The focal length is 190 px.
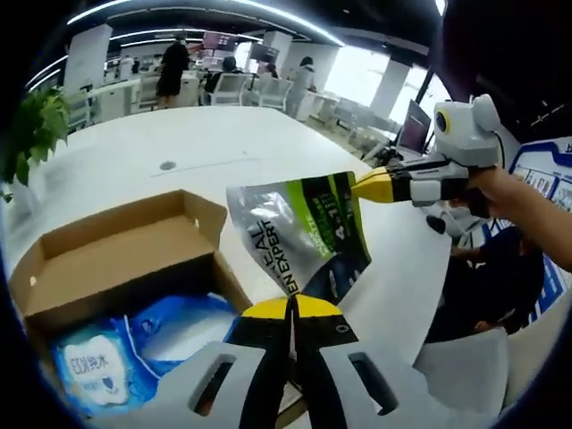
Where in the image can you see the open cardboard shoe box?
[117,246]

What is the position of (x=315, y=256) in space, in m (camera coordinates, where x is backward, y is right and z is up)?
(-0.159, 0.020, -0.037)

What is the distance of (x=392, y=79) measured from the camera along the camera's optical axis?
3361 mm

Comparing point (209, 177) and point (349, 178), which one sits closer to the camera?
point (349, 178)

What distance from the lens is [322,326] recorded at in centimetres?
7.0

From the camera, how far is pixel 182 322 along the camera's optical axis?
0.416 feet

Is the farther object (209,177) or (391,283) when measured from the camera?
(209,177)

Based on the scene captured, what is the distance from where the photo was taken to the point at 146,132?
448mm

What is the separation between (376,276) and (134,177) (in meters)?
0.533

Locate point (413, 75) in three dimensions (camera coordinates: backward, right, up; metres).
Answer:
(-2.955, 2.932, 3.355)

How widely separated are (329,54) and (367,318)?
6.256 m

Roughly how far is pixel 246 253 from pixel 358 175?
1.603 feet

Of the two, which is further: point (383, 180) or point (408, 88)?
point (408, 88)

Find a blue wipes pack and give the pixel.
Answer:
(89,380)

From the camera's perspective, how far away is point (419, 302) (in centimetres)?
27.7

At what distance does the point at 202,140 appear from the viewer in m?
0.491

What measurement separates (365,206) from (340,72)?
5611mm

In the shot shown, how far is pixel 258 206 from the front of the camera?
0.460 feet

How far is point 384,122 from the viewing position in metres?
3.778
